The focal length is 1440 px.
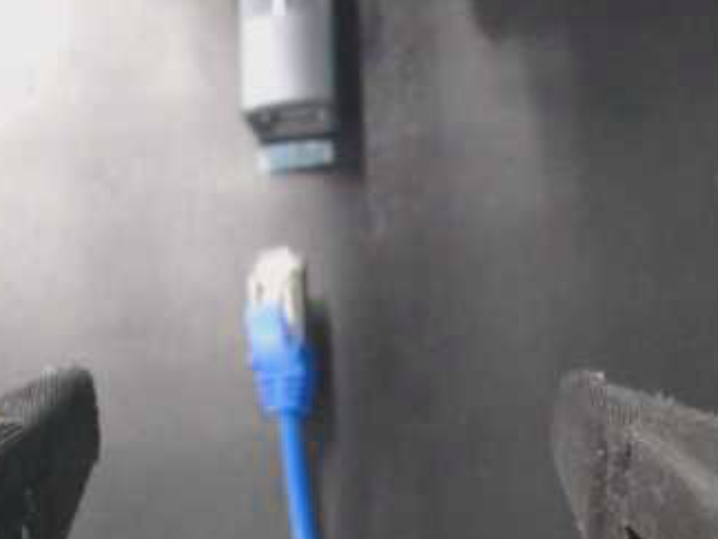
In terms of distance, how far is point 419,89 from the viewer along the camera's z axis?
0.352 metres

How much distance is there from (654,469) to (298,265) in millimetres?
203

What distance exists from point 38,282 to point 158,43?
68 mm

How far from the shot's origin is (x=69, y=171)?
353 millimetres

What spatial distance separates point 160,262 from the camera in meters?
0.342

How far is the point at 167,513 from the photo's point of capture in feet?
1.052

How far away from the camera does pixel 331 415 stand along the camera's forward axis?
12.80 inches

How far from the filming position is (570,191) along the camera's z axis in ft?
1.112

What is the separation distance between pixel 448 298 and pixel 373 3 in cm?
8.0

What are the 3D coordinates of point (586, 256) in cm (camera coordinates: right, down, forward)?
(5.2, -0.3, 33.3)

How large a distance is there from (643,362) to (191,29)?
139mm

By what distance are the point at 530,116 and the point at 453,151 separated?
0.067 ft

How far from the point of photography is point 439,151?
13.60 inches

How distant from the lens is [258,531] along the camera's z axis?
0.317 metres

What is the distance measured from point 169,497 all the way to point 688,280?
127mm

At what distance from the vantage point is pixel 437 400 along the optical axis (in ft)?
1.063

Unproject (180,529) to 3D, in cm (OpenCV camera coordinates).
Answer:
(-4.0, 5.8, 31.9)

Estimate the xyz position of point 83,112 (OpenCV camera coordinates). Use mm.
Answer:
(-68, -39, 358)
